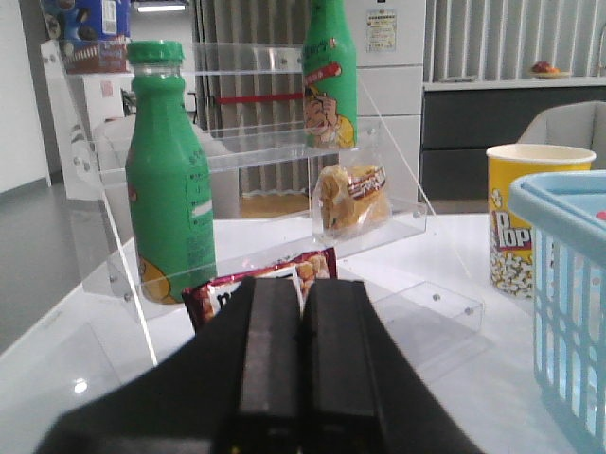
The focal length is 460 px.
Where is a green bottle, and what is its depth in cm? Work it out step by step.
Pixel: (170, 180)
Edges: (126, 175), (208, 166)
Span in pixels = √((208 − 126)² + (175 − 166)²) = 82 px
True span ≈ 6.3 cm
Distance = focal length × true span ÷ span in pixels = 460 × 6.3 ÷ 82 = 35.3 cm
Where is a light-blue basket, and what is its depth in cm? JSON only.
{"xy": [568, 302], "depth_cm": 33.4}
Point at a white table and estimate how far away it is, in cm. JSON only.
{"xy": [446, 379], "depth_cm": 43.9}
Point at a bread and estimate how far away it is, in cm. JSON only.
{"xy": [349, 198], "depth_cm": 48.4}
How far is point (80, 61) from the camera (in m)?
0.446
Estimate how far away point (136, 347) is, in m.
0.506
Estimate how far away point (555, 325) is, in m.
0.364
